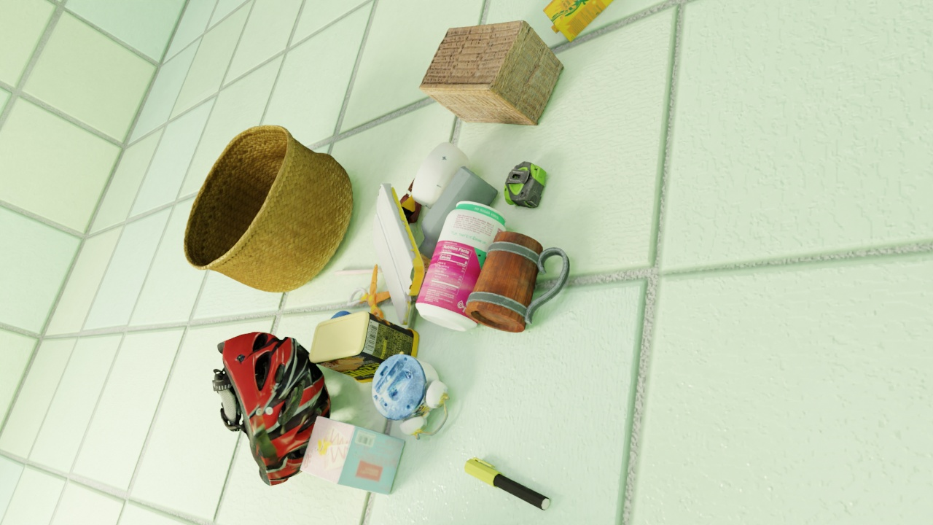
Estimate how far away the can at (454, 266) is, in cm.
92.2
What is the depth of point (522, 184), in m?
0.927
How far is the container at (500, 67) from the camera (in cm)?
103.4
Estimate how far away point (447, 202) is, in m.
0.972
